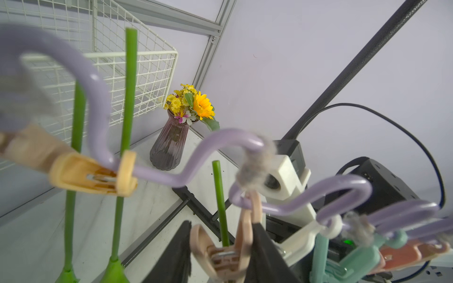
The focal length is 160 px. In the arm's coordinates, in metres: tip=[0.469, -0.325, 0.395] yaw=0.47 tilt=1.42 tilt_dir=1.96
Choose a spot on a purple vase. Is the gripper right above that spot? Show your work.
Purple vase: pixel (171, 144)
Where the gripper would land: (223, 229)
Offset right in the picture: about -0.051 m
Offset up in the picture: about 0.338 m
Picture right, in the arm's axes = (cos(yaw), sin(yaw)) = (cos(0.47), sin(0.47)) = (0.892, 0.453)
Picture up, in the arm's axes = (-sin(yaw), cos(yaw)) = (-0.453, 0.892)
Move = offset right * picture right + offset up * picture up = -0.051 * (0.892, 0.453) + 0.338 * (-0.453, 0.892) = (-0.199, 0.278) m
Goal = tip + move = (0.469, -0.325) + (-0.199, 0.278) = (0.270, -0.047) m
Length of the move = sqrt((-0.199)^2 + 0.278^2) = 0.342 m
Lined up (within 0.02 m)? 0.342 >= 0.02, so no
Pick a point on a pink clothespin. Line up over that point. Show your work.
Pink clothespin: pixel (220, 254)
Where the gripper would land: (223, 229)
Offset right in the picture: about -0.002 m
Offset up in the picture: about -0.013 m
Picture right, in the arm's axes = (cos(yaw), sin(yaw)) = (cos(0.47), sin(0.47)) = (0.892, 0.453)
Picture up, in the arm's axes = (-sin(yaw), cos(yaw)) = (-0.453, 0.892)
Move = offset right * picture right + offset up * picture up = -0.002 * (0.892, 0.453) + (-0.013) * (-0.453, 0.892) = (0.004, -0.013) m
Goal = tip + move = (0.469, -0.325) + (0.004, -0.013) = (0.473, -0.338) m
Length of the move = sqrt(0.004^2 + (-0.013)^2) = 0.014 m
Lined up before moving (within 0.02 m)? 0.014 < 0.02, so yes
